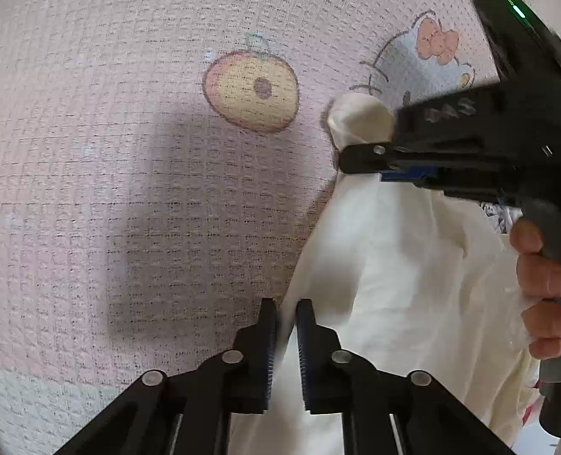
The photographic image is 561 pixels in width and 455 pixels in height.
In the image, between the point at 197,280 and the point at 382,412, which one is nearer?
the point at 382,412

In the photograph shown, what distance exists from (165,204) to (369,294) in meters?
0.123

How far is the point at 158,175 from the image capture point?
109mm

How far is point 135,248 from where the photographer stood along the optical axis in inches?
4.02

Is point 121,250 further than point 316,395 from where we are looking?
Yes

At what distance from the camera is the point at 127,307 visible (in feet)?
0.319

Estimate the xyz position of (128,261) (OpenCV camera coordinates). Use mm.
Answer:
(-67, 15, 100)

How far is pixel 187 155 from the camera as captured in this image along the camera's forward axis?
0.116 meters

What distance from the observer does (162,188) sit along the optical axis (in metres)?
0.110

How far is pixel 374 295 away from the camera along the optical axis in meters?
0.148

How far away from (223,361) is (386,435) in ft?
0.167

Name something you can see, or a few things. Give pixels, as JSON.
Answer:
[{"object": "pink blanket", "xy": [98, 55]}]

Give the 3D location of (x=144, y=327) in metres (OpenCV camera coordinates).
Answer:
(-0.062, 0.045, 0.100)

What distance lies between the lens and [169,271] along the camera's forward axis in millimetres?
108

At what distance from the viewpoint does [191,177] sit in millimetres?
116

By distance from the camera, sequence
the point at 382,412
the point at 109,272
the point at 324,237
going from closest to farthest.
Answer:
the point at 382,412
the point at 109,272
the point at 324,237
